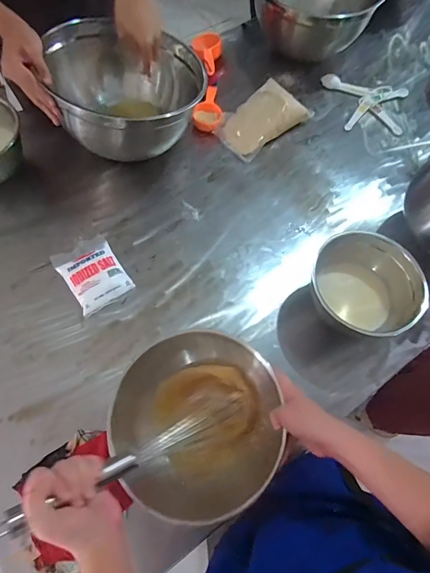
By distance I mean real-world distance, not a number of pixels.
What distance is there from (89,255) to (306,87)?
64.8 centimetres

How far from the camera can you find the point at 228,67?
36.09 inches

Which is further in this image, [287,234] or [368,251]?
[287,234]

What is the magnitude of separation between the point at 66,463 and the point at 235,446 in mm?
249

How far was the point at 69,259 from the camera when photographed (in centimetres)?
67.7

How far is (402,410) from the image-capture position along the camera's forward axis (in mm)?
1137

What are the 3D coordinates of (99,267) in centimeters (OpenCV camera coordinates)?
(-20.6, -3.5, 65.4)

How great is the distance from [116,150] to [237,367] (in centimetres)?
47.1

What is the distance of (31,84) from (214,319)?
0.50 m

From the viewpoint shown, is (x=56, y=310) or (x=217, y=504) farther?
(x=56, y=310)

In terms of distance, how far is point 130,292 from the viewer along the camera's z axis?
2.164 ft

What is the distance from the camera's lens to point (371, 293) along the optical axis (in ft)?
2.22

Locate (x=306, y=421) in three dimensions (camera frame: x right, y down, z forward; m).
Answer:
(0.108, 0.159, 0.432)

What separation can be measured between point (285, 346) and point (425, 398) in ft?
2.23

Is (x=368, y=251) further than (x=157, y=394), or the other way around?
(x=368, y=251)

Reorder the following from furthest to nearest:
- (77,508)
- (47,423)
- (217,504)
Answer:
1. (47,423)
2. (217,504)
3. (77,508)

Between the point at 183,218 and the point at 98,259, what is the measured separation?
0.628 ft

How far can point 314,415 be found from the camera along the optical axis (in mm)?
431

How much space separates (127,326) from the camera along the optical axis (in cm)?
62.6

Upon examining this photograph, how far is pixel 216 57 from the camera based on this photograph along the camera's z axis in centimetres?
88.8

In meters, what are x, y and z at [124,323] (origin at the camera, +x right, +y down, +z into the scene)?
(-0.157, 0.064, 0.629)

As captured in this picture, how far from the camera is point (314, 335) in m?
0.66

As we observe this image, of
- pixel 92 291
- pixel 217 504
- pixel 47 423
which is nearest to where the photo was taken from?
pixel 217 504
